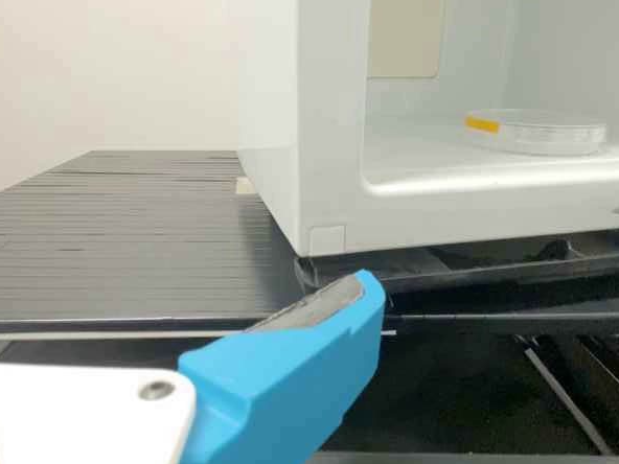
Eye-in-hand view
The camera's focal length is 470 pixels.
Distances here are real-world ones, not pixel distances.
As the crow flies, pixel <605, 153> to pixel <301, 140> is 8.6in.
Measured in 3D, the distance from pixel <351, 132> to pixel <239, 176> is 13.8in.
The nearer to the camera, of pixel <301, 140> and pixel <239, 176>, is pixel <301, 140>.
